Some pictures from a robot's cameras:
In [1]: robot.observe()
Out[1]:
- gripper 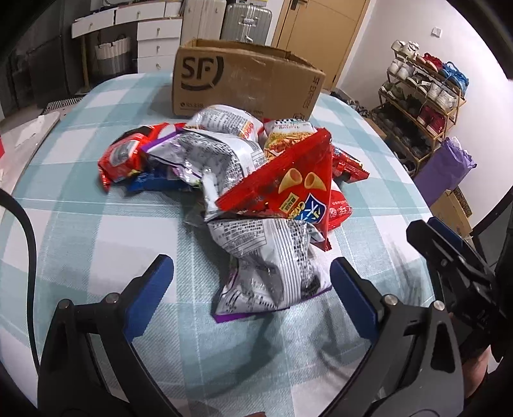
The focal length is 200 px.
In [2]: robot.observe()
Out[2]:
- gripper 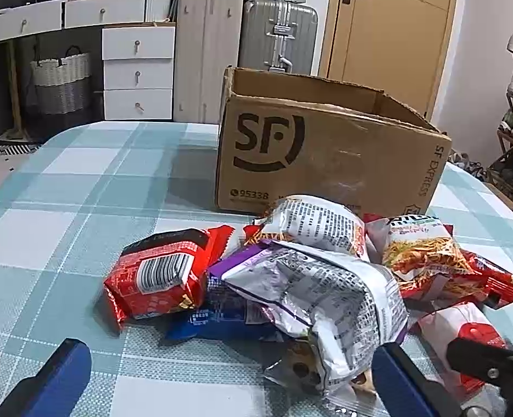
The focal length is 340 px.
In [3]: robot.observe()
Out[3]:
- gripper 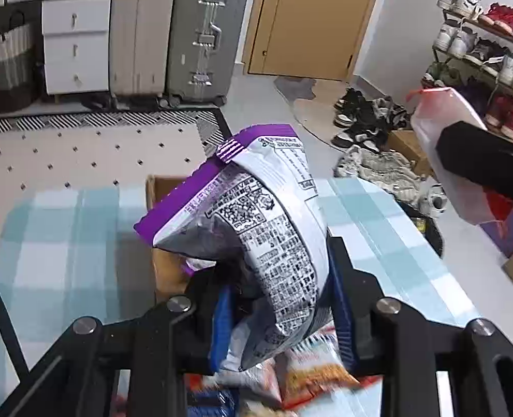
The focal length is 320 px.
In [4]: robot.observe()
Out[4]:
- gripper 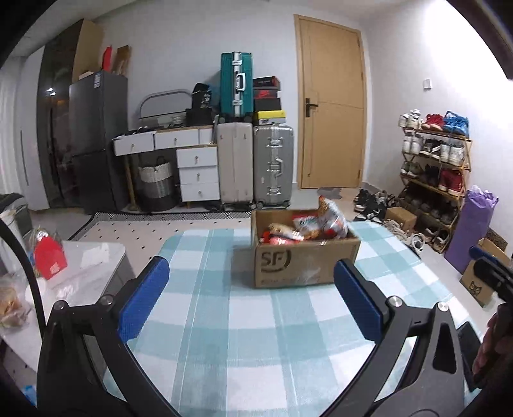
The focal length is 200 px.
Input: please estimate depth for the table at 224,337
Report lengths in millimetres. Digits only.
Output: 333
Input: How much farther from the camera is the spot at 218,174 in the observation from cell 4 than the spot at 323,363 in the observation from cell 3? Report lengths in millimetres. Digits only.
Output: 1722
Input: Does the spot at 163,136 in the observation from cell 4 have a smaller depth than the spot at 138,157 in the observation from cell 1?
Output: No.
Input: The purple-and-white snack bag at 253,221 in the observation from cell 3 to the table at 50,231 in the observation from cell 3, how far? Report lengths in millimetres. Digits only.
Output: 552
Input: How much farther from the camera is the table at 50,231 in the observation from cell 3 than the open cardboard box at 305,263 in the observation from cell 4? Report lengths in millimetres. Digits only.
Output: 81
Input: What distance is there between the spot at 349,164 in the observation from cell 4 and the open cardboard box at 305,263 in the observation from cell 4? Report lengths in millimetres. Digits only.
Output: 2989
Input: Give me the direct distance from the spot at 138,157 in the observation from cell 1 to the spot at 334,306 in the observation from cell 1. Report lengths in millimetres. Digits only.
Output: 214
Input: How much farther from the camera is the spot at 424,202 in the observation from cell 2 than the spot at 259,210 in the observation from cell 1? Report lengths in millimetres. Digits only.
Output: 201
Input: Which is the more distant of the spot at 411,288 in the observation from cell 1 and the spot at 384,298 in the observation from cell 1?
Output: spot at 411,288 in the observation from cell 1
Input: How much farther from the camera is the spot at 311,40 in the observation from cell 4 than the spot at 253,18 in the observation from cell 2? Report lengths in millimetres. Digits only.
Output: 410
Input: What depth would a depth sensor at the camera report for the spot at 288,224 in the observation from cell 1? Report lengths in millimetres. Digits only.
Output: 122
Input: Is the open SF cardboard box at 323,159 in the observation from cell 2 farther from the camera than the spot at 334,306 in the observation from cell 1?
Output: Yes.
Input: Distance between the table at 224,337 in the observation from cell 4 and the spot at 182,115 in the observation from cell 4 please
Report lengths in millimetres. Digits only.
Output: 2253
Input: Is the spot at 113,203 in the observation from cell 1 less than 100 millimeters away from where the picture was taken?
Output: No.
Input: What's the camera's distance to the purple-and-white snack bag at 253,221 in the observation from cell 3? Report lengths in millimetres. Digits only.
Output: 94
